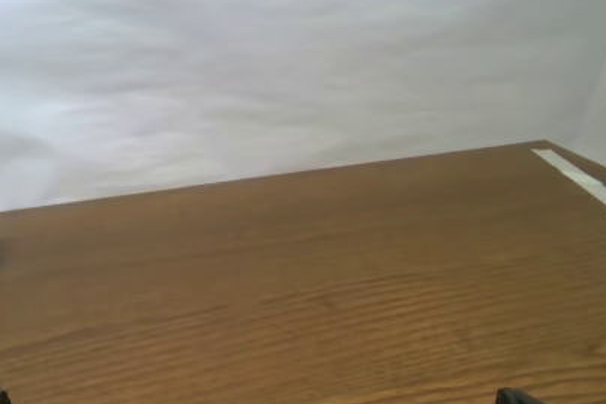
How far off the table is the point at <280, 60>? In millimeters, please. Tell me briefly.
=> The point at <280, 60> is 141 millimetres above the table.
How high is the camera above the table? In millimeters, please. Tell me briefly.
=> The lens's height over the table is 245 millimetres.
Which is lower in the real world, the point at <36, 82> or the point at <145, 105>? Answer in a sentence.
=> Of the point at <36, 82> and the point at <145, 105>, the point at <145, 105> is lower.
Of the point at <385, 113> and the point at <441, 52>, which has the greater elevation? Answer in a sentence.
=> Of the point at <385, 113> and the point at <441, 52>, the point at <441, 52> is higher.
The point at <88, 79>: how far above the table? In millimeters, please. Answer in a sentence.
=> Measured up from the table, the point at <88, 79> is at 140 millimetres.
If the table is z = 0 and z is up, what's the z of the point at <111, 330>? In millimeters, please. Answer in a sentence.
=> Measured up from the table, the point at <111, 330> is at 0 millimetres.
